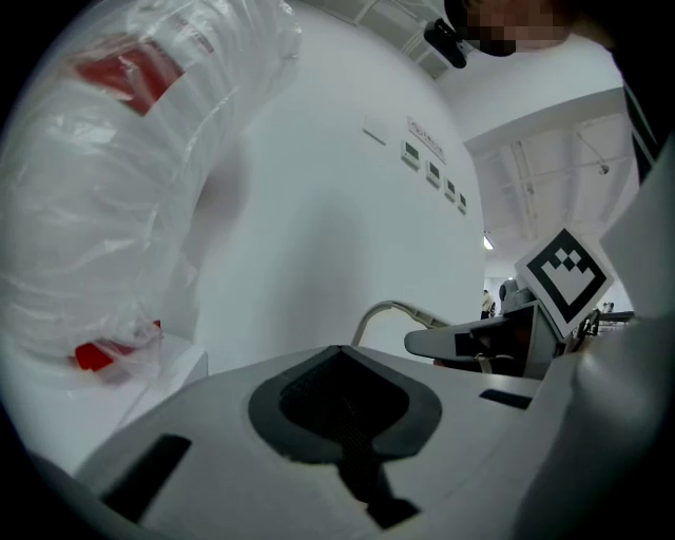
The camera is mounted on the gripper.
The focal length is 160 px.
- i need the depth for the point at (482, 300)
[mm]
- It's 765 mm away.
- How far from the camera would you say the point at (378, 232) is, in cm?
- Maybe 38 cm.
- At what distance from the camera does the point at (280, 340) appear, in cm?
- Close to 27 cm.
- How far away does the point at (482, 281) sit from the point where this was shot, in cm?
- That's 76 cm.
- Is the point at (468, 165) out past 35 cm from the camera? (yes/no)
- Yes
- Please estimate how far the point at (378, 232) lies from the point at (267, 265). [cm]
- It comes to 26 cm.
